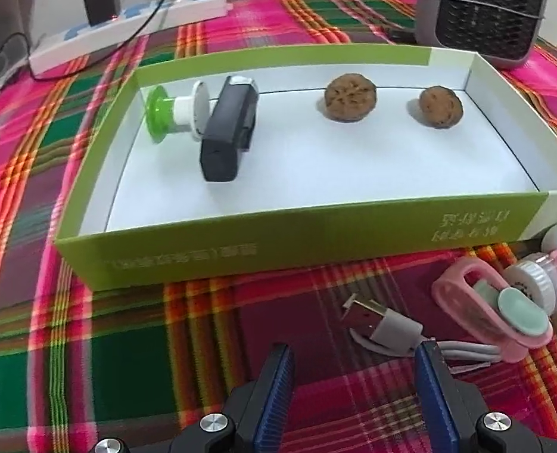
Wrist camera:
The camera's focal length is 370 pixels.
From where this photo was taken, how far away is the spot at pixel x=550, y=266 in cm? Just the number. 11.3
What distance separates the spot at pixel x=189, y=417 from the camera in cm? Just the number. 11.6
Which is closer: the spot at pixel x=102, y=2, the spot at pixel x=381, y=419? spot at pixel x=381, y=419
